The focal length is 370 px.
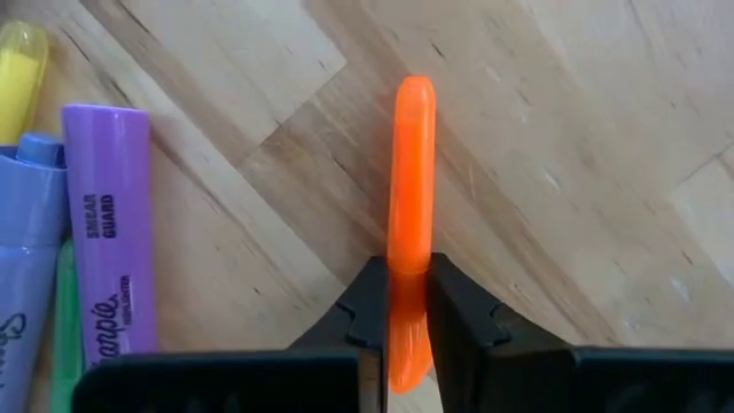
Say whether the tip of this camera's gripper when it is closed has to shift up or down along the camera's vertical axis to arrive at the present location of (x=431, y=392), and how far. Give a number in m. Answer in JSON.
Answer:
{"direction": "down", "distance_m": 0.035}

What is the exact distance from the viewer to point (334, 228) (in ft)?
0.31

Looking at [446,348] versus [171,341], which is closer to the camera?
[446,348]

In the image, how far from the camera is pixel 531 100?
0.09 metres

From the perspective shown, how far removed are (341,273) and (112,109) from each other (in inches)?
2.52

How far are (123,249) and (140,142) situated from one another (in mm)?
25

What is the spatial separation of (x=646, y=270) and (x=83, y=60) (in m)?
0.15

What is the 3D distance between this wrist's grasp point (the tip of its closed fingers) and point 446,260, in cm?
1.6

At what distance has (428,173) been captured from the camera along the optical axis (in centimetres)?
7.7

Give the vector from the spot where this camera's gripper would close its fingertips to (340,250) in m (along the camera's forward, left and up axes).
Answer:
(-0.013, 0.019, 0.007)

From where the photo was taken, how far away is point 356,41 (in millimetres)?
87

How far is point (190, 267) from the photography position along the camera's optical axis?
0.325 ft

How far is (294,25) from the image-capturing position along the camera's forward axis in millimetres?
87

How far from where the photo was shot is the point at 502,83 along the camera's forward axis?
0.09 meters

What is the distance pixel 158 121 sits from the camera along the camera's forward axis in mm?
91

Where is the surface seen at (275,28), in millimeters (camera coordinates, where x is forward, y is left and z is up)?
(87, 23, 42)

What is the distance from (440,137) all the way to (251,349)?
7.7 centimetres

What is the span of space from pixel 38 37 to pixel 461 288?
0.11 m

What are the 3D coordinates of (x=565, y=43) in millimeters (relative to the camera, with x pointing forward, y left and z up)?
(87, -45, 39)

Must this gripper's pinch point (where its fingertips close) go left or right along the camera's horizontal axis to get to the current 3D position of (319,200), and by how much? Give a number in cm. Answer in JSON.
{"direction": "left", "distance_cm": 2.4}

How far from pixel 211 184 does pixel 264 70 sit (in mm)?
31

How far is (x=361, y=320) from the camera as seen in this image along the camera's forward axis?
6.7 cm

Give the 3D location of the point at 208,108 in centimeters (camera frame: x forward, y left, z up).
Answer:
(9.1, 4.0, 2.4)
